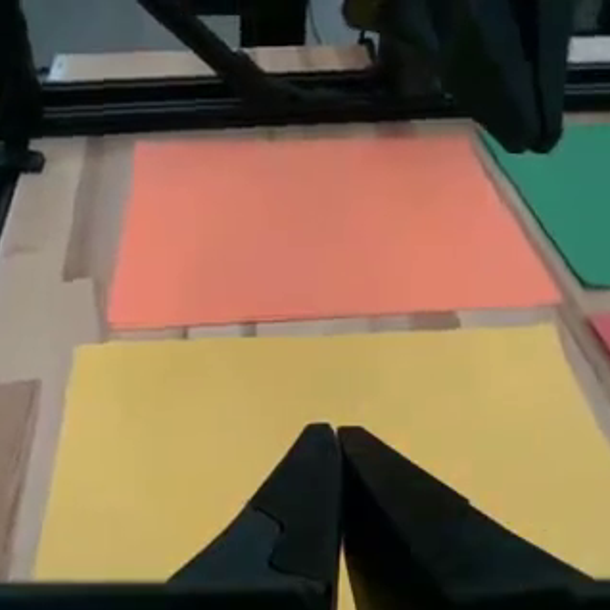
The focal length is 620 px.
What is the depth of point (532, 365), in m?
0.384
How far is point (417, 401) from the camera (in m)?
0.364
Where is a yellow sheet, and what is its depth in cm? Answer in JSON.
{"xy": [192, 411], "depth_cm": 35.6}
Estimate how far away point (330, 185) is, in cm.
52.0
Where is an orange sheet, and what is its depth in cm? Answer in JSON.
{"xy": [307, 229], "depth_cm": 47.8}
